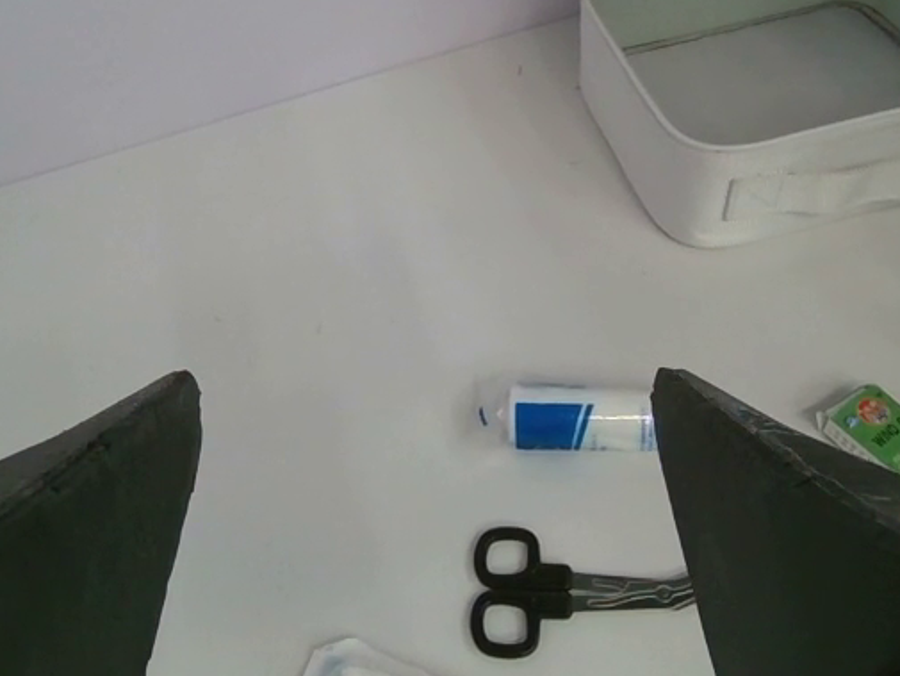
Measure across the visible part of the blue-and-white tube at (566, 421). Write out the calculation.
Physical span ≈ 3.3 cm
Endpoints: (566, 386), (566, 450)
Span in pixels = 450 - 386 = 64 px
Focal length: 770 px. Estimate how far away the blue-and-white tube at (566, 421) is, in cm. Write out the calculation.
Depth = focal length × physical span / span in pixels = 770 × 3.3 / 64 = 39.7 cm
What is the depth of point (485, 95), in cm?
62.0
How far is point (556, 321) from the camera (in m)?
0.469
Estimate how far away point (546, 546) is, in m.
0.382
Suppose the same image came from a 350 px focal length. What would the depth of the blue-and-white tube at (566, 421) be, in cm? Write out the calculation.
Depth = focal length × physical span / span in pixels = 350 × 3.3 / 64 = 18.0 cm
